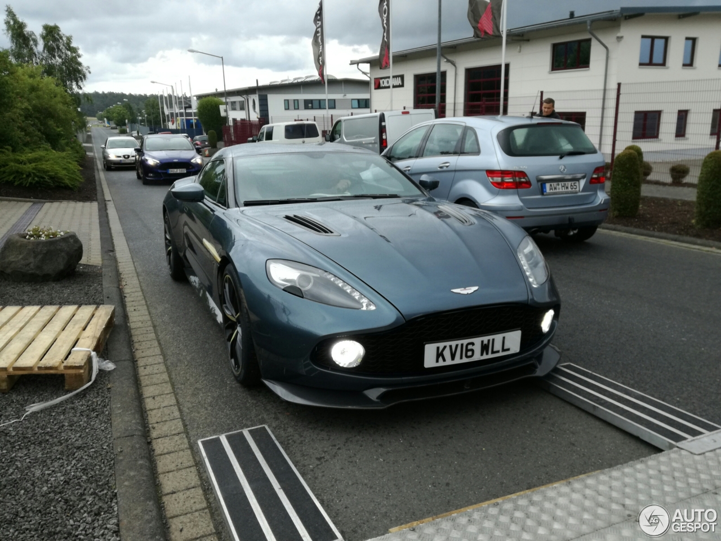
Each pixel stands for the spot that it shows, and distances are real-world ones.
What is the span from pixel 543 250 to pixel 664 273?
1.61 metres

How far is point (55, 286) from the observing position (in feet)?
19.6

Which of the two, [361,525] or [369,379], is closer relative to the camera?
[361,525]

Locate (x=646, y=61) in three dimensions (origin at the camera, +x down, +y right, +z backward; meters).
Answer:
(-8.01, 10.94, -23.42)

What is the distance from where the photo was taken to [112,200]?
1478 cm

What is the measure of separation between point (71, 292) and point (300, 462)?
385cm

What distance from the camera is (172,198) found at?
621cm

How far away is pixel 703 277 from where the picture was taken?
6246 mm

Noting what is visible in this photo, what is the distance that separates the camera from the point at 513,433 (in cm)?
307

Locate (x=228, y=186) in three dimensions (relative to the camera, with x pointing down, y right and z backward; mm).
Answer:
(-613, -963, -4480)

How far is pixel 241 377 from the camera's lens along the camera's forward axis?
360cm

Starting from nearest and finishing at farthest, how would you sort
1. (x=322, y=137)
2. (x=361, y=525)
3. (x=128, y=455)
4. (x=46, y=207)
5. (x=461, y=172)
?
(x=361, y=525) → (x=128, y=455) → (x=461, y=172) → (x=46, y=207) → (x=322, y=137)

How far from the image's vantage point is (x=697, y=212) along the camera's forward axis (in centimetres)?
845

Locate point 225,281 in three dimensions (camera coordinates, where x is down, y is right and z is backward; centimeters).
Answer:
(7, -84, -382)

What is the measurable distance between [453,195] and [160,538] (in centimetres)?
597

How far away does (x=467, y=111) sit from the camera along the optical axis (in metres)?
28.7

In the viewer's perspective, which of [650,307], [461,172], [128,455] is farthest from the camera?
[461,172]

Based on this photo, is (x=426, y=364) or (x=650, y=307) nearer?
(x=426, y=364)

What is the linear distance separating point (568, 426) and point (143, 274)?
5178 millimetres

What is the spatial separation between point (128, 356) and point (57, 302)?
1.71 metres

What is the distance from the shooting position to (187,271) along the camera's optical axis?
5.48 m

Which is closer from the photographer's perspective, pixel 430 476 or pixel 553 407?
pixel 430 476

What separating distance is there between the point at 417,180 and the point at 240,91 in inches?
2961
